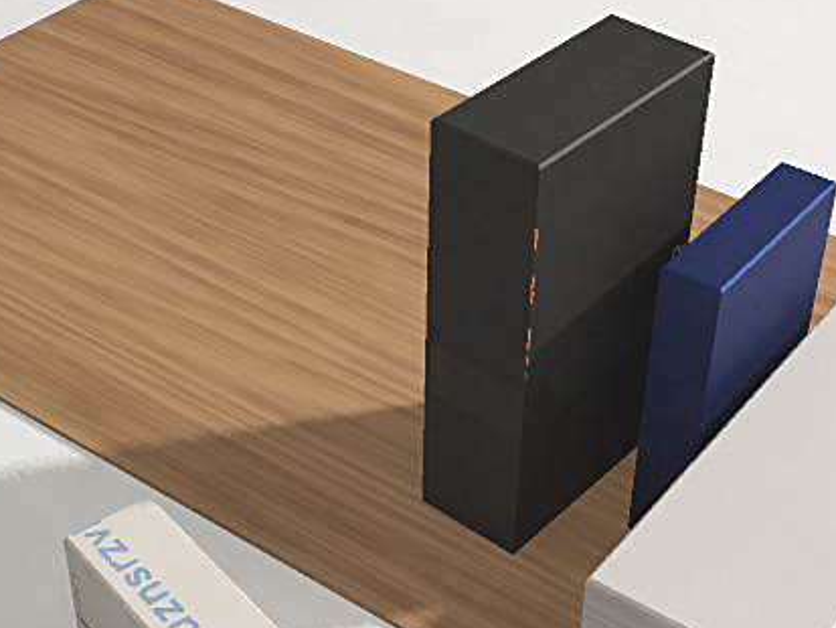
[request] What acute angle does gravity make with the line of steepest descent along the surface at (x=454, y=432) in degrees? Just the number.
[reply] 0
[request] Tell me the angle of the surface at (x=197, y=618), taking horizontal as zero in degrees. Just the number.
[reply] 0
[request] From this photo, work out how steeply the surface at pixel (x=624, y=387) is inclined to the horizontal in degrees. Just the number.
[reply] 90
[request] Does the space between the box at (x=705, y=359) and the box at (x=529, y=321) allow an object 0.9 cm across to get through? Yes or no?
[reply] Yes.
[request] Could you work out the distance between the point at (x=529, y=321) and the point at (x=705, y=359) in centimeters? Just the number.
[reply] 4.7
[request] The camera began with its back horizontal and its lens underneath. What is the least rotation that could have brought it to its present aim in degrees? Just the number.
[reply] 53
